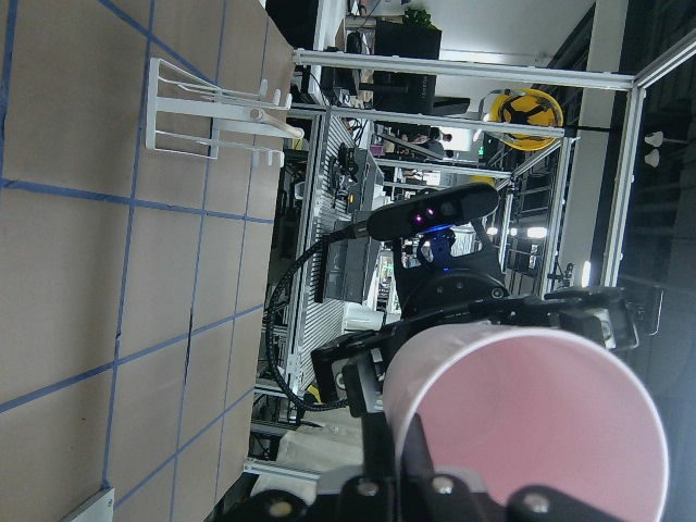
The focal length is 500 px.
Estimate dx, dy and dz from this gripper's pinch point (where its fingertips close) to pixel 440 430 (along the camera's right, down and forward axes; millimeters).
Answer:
(24, 10, 43)

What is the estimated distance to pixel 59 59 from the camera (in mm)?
556

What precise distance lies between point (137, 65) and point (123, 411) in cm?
51.7

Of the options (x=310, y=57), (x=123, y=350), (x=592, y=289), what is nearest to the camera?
(x=592, y=289)

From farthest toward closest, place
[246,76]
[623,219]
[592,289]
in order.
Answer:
[623,219], [246,76], [592,289]

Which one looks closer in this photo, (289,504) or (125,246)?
(289,504)

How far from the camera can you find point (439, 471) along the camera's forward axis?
122 mm

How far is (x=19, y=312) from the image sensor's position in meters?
0.549

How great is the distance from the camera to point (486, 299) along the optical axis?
263mm

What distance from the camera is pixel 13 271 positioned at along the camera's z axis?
1.755 feet

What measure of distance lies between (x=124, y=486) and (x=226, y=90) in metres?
0.733

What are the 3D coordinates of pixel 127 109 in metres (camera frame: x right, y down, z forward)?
(-0.307, -0.212, 0.694)

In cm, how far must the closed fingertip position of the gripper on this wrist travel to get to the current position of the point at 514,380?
6.4

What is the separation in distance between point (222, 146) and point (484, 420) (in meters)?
0.905

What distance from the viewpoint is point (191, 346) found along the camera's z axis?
39.57 inches

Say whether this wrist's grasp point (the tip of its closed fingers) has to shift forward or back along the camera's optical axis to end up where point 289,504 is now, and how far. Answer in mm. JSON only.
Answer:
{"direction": "back", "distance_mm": 54}

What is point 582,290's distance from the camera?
0.236 metres

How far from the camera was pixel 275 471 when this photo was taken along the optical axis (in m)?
1.480

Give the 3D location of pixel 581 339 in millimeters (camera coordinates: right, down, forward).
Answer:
(70, 23, 154)

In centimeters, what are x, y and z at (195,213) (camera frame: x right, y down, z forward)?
(-28.9, -9.2, 93.7)

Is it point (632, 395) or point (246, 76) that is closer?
point (632, 395)

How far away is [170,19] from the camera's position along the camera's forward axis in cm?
76.5

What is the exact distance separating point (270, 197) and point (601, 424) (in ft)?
4.101

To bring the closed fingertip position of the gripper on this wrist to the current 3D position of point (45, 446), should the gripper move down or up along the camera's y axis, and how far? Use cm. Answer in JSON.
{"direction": "down", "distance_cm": 16.9}

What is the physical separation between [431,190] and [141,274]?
597 millimetres

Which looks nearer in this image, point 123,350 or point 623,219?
point 123,350

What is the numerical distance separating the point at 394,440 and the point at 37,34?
585 mm
